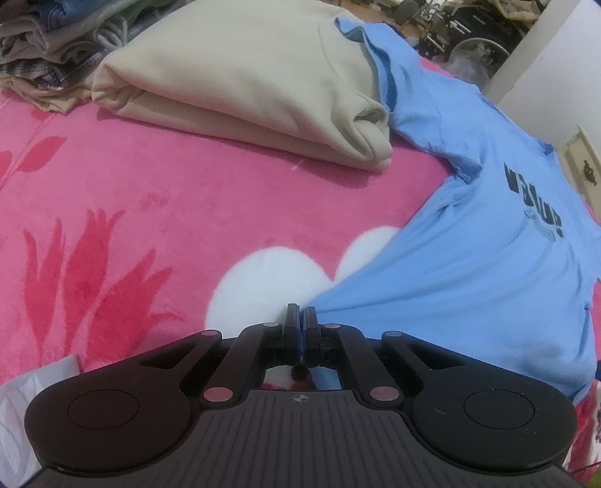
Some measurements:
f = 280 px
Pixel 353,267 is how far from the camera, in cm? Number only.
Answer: 19.4
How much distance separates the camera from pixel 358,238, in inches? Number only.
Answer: 8.0
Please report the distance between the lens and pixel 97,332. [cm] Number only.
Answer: 13.0
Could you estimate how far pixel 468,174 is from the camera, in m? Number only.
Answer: 0.265
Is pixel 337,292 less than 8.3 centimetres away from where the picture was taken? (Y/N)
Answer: N
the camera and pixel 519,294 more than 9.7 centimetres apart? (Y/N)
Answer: Y
